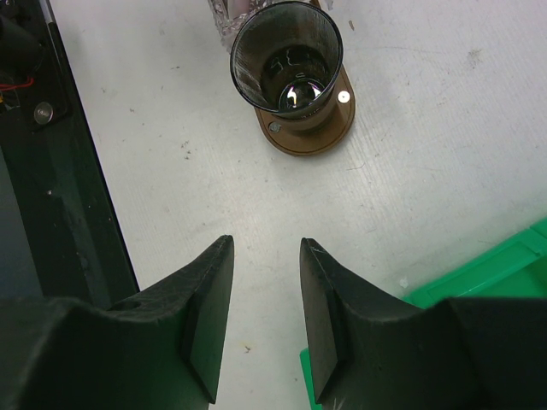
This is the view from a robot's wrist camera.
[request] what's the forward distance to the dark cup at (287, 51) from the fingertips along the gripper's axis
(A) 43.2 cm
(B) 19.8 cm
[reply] (B)
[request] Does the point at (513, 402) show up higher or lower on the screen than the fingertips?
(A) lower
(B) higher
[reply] (A)
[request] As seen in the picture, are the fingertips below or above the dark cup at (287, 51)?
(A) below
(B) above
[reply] (A)
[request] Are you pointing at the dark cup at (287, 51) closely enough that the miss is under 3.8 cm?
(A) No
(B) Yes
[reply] (B)
